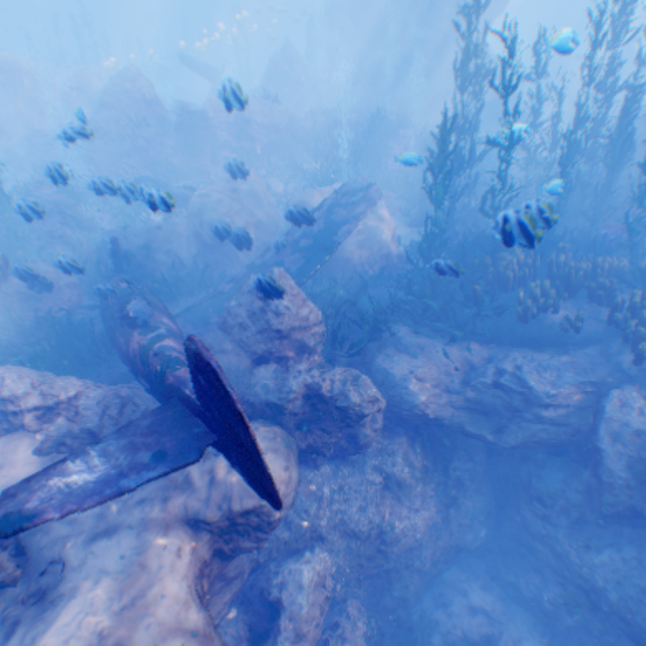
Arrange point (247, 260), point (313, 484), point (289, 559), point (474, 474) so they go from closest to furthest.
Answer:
point (289, 559) → point (313, 484) → point (474, 474) → point (247, 260)

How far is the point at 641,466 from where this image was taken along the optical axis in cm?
938

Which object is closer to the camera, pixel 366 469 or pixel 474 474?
pixel 366 469

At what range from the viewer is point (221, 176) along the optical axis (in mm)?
18895

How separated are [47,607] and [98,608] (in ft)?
2.42

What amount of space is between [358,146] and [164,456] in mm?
20804

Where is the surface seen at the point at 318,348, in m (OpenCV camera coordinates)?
(-0.08, 0.58, 10.95)

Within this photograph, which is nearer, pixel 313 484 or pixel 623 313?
pixel 313 484

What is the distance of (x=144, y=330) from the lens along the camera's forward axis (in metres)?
9.13

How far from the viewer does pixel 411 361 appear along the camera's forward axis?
11.1m

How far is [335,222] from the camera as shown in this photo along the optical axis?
13.2 metres

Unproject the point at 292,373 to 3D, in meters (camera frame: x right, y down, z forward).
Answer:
(-0.51, 0.90, 8.96)

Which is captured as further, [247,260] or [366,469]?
[247,260]

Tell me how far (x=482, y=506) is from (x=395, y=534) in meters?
2.57

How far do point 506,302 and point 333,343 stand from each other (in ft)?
13.4

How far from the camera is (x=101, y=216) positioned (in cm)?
2042

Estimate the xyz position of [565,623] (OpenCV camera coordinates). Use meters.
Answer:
(5.34, 6.62, 10.77)

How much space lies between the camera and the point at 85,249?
63.4 ft

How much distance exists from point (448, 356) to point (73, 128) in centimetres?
893

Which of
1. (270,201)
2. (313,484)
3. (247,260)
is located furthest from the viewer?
(270,201)

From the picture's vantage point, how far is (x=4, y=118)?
2877 cm

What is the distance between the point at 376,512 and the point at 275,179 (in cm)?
1634

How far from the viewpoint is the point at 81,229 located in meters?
20.3
